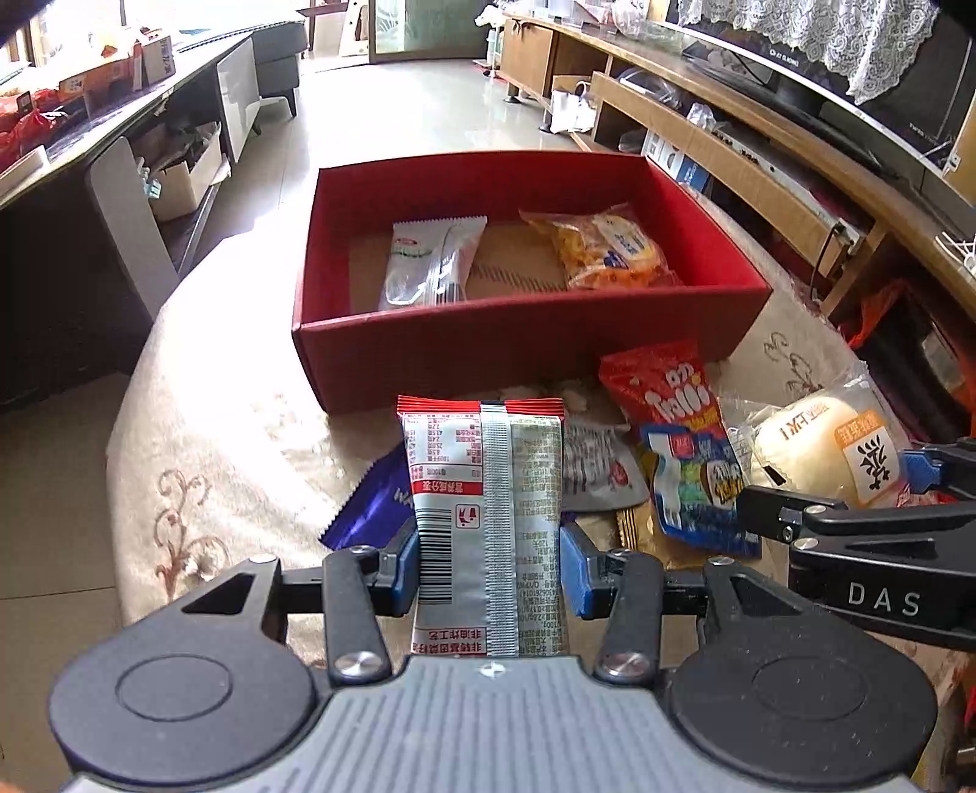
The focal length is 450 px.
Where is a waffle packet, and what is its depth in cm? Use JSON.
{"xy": [486, 463], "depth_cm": 14.6}
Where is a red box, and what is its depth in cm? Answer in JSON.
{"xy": [462, 348], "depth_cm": 22.3}
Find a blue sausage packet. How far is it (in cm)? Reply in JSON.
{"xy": [699, 480], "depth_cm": 21.0}
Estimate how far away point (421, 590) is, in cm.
13.0
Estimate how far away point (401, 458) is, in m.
0.221
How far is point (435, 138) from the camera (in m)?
1.123
